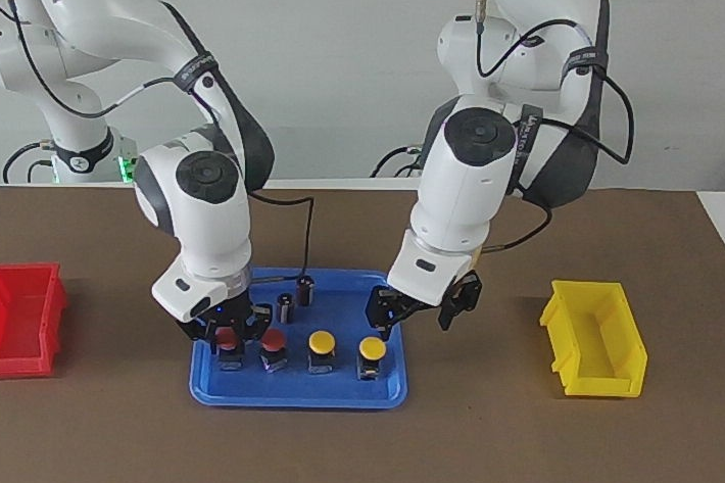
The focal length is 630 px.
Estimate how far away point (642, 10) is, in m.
1.627
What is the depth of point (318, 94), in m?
1.807
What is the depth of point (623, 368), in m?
0.993
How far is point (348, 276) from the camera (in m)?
1.093
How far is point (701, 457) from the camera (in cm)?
93.2
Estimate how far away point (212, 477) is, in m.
0.900
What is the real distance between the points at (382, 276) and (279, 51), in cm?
89.0
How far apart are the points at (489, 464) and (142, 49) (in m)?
0.742
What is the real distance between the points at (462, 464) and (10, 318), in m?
0.757
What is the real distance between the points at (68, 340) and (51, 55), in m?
0.498
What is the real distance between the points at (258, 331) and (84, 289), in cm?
36.6
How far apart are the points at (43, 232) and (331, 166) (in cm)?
110.5
